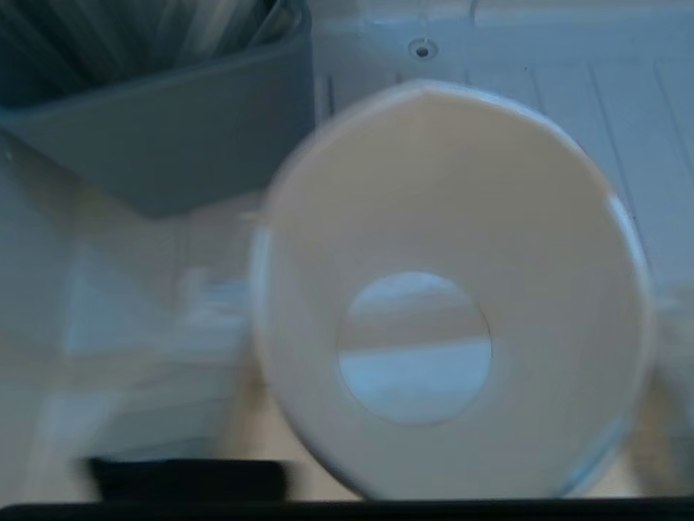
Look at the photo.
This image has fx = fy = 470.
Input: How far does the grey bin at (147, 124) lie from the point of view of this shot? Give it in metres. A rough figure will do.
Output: 0.13 metres.
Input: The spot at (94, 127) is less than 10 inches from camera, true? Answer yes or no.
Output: Yes.
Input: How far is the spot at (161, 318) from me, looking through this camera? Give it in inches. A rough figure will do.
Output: 7 inches.
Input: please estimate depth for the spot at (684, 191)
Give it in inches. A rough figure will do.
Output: 7 inches.
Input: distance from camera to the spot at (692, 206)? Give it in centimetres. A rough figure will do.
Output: 17 centimetres.
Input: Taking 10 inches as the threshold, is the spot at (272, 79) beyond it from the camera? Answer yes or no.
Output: No.
